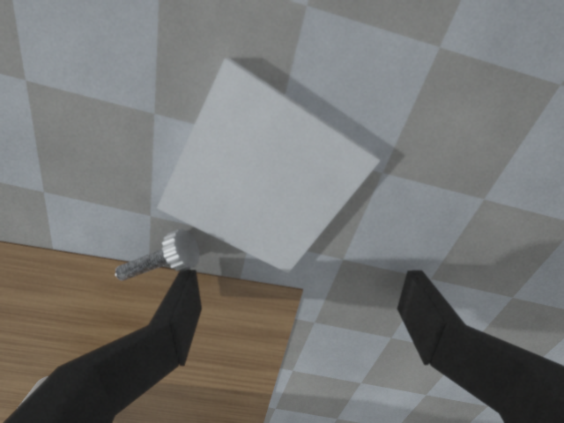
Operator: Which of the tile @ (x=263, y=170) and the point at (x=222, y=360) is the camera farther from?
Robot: the point at (x=222, y=360)
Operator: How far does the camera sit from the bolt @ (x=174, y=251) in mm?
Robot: 94 millimetres
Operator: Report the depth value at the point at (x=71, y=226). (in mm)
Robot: 108 millimetres
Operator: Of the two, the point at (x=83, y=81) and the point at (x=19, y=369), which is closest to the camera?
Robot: the point at (x=83, y=81)
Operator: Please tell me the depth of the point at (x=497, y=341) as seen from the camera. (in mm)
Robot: 80 millimetres
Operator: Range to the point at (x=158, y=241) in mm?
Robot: 110 millimetres
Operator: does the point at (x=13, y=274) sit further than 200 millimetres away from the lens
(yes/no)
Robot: no
